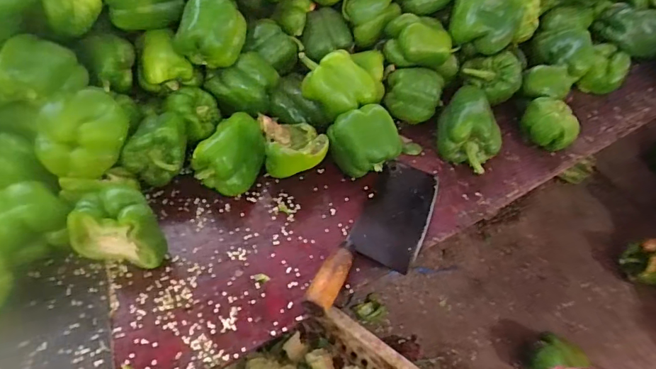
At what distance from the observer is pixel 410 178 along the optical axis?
26.91 inches

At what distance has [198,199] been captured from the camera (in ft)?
2.079

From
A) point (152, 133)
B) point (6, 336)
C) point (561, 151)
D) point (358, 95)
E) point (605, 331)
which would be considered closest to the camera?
point (6, 336)

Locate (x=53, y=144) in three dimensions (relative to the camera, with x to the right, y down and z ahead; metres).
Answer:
(-0.313, -0.046, 0.527)

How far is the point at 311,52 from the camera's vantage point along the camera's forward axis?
29.29 inches

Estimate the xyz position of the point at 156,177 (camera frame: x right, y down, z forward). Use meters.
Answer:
(-0.223, -0.009, 0.599)

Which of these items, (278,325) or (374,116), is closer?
(278,325)

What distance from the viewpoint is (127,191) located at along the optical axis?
0.504 metres

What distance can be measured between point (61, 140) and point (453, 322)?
72.1cm

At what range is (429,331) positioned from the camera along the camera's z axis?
2.862 feet

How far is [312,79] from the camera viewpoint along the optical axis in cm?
63.8

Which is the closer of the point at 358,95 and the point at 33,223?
the point at 33,223

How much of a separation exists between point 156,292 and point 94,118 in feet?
0.712

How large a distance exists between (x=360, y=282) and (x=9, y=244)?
1.276 feet

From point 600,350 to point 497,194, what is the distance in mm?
425

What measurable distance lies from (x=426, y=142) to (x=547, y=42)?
329mm

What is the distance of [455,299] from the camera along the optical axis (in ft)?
2.981

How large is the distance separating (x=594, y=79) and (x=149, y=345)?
0.881 meters

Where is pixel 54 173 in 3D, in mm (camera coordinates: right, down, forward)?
(-310, -12, 523)

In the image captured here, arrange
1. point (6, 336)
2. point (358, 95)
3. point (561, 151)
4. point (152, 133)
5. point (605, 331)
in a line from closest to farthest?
1. point (6, 336)
2. point (152, 133)
3. point (358, 95)
4. point (561, 151)
5. point (605, 331)

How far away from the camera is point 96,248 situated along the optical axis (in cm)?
54.2

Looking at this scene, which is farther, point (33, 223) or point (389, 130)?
point (389, 130)

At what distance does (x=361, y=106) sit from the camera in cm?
65.6
